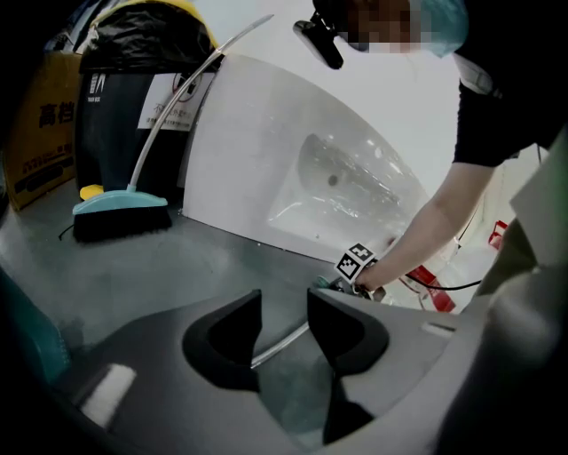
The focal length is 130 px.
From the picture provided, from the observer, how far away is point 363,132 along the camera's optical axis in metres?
0.291

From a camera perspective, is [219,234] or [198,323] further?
[219,234]

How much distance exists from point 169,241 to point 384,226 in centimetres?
75.8

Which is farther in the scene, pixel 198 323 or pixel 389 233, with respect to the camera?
pixel 389 233

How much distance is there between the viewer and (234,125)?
0.879ft

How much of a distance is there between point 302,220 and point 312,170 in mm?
170

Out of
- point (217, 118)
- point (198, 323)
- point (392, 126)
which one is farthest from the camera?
point (392, 126)

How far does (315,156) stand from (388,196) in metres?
0.317

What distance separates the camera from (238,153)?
308 millimetres

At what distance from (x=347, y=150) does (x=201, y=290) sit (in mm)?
503

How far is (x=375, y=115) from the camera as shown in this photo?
26.6 centimetres

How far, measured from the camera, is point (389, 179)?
375 mm

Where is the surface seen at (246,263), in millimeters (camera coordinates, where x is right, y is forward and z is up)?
(-116, 376, -106)

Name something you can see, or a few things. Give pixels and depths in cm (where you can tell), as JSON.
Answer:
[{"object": "black bag", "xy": [134, 54]}, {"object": "white tub", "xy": [337, 179], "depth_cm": 37.9}, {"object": "shaft", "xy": [281, 344], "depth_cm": 23.3}, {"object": "teal broom", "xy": [120, 214]}]

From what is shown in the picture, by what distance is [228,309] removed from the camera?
0.204ft

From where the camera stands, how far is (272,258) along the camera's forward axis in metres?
0.447

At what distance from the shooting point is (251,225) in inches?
17.08

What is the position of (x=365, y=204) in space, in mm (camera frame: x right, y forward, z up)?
(284, 437, 80)
